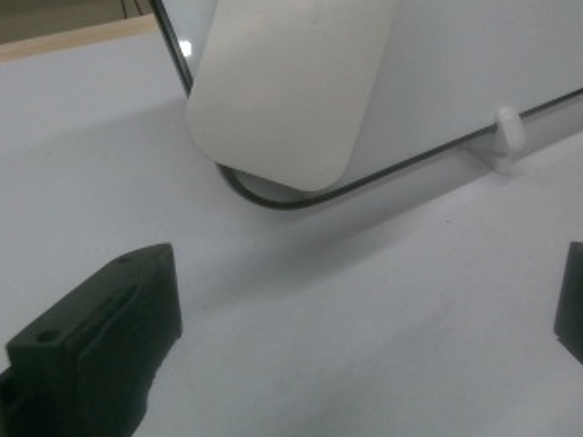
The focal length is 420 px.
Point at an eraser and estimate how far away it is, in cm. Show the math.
Pixel: (293, 82)
Opposite edges: (203, 52), (367, 102)
Size in the image = √((367 - 203)² + (102 - 52)²) = 171 px
Real size ≈ 6.0 cm
Depth = focal length · real size / size in the image = 420 · 6.0 / 171 = 14.7 cm
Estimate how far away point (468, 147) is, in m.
0.242
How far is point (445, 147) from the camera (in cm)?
20.6
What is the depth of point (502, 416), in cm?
15.1
